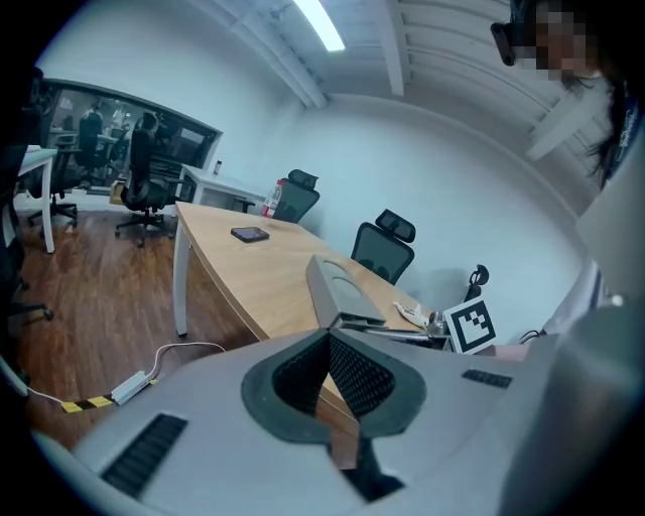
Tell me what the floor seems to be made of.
The floor seems to be made of wood or wood-look planks.

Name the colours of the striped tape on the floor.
Yellow and black.

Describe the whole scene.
This is an office-like room with pale walls, a light-topped table and several dark swivel chairs. A phone, a bottle and a grey device sit on the table, and a window at the back looks into another room. Part of a gripper fills the foreground, and a person wearing something on their head is at the upper right.

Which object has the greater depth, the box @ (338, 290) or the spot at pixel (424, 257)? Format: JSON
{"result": "spot at pixel (424, 257)"}

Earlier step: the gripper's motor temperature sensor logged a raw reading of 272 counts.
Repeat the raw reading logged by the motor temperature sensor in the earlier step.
The motor temperature sensor logged a raw reading of 272 counts.

